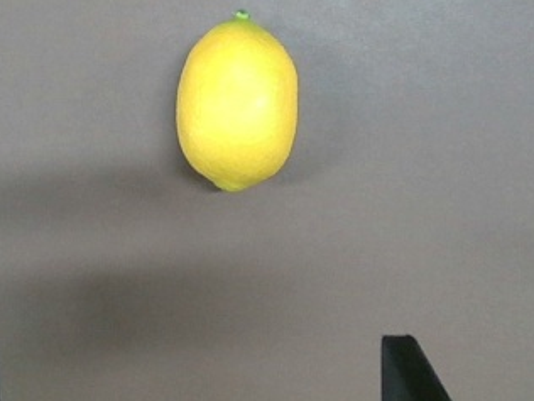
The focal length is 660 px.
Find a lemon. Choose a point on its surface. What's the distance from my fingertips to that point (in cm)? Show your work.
Where the fingertips would meet: at (190, 347), depth ≈ 16.4 cm
Lemon: at (239, 76), depth ≈ 31.6 cm
Forward = object depth − fingertip depth = 31.6 − 16.4 = 15.2 cm
Right of the fingertips ≈ 1.3 cm
Down from the fingertips ≈ -7.5 cm
Distance = √(forward² + right² + down²) = √(15.2² + 1.3² + (-7.5)²) = 17.0 cm
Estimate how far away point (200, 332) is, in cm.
37.8
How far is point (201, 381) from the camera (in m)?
0.379
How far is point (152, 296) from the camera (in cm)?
37.8
